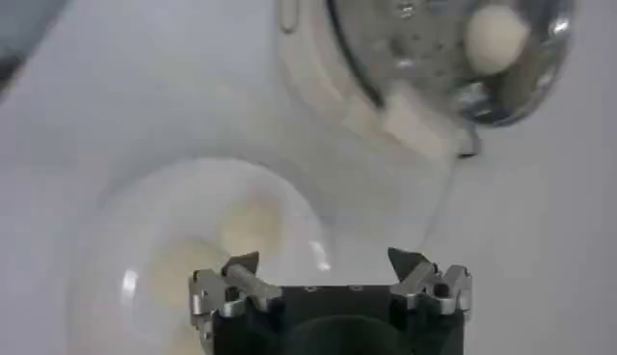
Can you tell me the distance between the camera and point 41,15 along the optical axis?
1.007 feet

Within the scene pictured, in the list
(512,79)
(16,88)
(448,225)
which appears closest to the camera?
(16,88)

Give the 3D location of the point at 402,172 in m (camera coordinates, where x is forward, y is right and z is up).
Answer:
(0.558, 0.163, 0.018)

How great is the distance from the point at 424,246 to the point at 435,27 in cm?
34.9

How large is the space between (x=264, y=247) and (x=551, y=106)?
52.3 cm

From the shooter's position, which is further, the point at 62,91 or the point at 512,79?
the point at 512,79

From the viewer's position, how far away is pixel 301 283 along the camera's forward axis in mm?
463

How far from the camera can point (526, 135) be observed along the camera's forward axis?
524mm

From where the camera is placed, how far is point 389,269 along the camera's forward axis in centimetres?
56.0

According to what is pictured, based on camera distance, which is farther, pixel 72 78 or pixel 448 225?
pixel 448 225

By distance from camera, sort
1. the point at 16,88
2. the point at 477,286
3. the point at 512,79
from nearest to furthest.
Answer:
1. the point at 16,88
2. the point at 512,79
3. the point at 477,286

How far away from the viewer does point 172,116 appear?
37.2 centimetres

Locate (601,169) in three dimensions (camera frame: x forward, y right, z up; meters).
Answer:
(0.422, 0.395, 0.017)

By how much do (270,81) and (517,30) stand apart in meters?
0.307

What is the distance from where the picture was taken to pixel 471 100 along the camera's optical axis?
0.395 meters

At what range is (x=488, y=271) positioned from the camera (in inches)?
17.62

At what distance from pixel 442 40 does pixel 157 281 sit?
44.7cm

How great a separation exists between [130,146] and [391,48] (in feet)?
1.023

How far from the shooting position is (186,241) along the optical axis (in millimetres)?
387

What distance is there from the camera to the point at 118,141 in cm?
34.6

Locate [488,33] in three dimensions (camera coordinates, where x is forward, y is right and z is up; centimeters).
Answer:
(36.2, 20.7, 17.3)

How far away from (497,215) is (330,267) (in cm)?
27.0

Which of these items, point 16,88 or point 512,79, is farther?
point 512,79
